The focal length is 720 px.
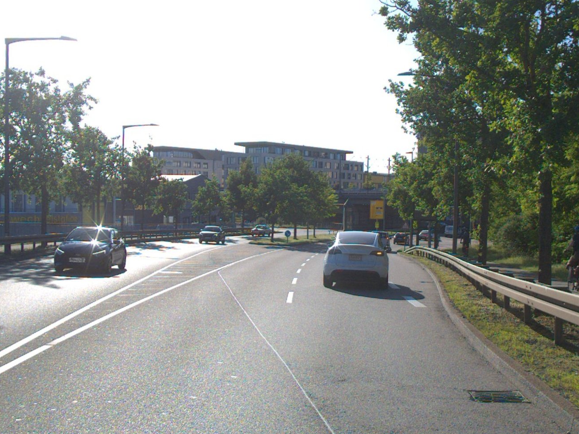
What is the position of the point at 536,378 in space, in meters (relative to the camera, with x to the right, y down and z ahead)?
(2.50, 1.55, 7.21)

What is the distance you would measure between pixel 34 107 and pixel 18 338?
90.3 ft

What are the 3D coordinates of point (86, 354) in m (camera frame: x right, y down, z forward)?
(-2.47, 1.60, 8.78)

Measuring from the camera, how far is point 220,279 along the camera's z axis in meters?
23.5

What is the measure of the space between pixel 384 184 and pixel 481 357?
2469 inches

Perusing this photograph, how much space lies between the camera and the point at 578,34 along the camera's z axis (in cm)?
962

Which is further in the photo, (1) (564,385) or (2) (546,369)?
(2) (546,369)

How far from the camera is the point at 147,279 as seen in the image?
21980 millimetres

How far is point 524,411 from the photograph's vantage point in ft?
21.4

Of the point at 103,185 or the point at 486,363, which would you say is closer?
the point at 486,363

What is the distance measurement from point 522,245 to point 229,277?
88.6 feet

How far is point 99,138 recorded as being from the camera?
3700cm

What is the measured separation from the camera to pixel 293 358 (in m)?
9.06

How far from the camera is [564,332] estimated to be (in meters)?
9.39

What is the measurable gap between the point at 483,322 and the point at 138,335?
5505 mm

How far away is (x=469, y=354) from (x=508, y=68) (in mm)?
5728

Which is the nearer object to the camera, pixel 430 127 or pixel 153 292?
pixel 153 292

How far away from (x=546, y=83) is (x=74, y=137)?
1168 inches

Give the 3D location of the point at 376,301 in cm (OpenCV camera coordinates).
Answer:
(210, 195, 1740)

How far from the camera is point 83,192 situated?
1880 inches

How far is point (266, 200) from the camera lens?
71.7 m

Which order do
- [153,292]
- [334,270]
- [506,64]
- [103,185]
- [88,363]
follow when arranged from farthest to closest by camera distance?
[103,185], [334,270], [153,292], [506,64], [88,363]

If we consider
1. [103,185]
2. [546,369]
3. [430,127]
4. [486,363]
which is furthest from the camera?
[103,185]
